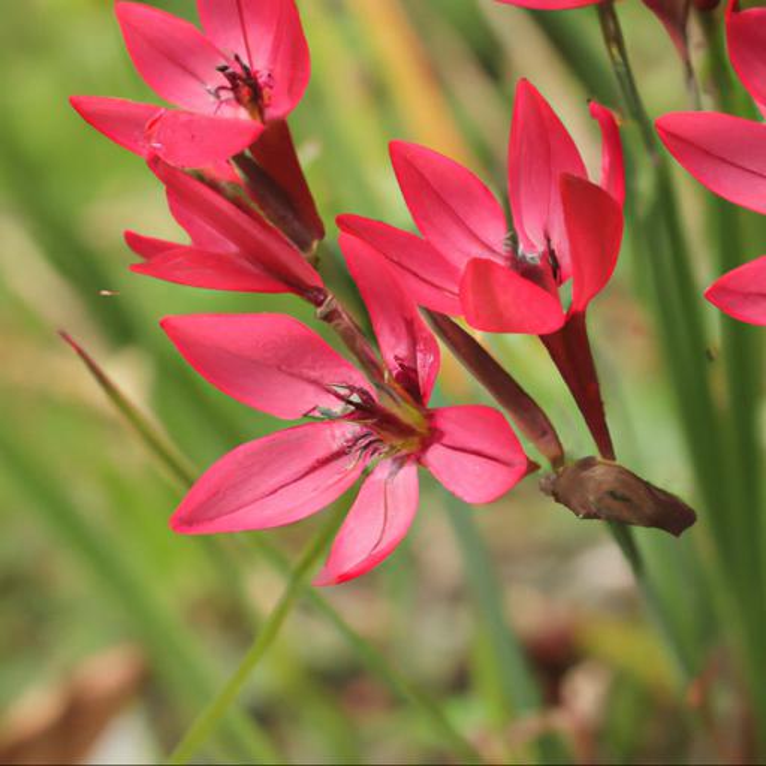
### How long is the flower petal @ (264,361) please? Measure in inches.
approximately 1.2 inches

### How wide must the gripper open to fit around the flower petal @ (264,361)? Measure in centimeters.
approximately 1.3 centimeters

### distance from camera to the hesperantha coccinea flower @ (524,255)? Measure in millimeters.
approximately 239 millimeters

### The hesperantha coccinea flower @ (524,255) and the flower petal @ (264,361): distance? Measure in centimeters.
approximately 3.9 centimeters

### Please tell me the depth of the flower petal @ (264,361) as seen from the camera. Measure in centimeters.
approximately 24.4 centimeters

